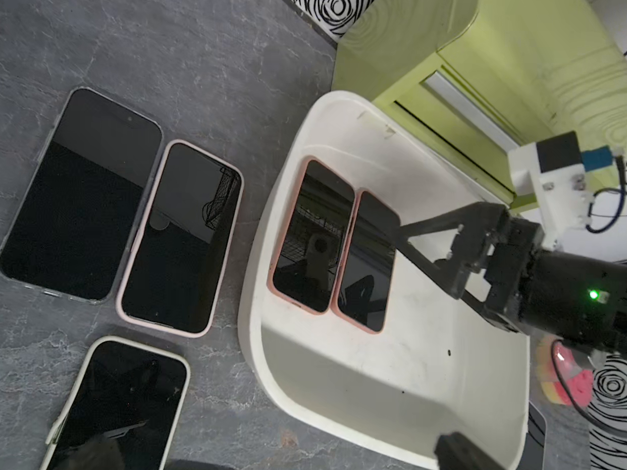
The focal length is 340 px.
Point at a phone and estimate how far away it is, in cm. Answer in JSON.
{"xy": [61, 251], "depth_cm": 24.0}
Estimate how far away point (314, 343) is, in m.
0.34
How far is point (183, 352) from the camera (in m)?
0.28
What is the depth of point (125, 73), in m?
0.29
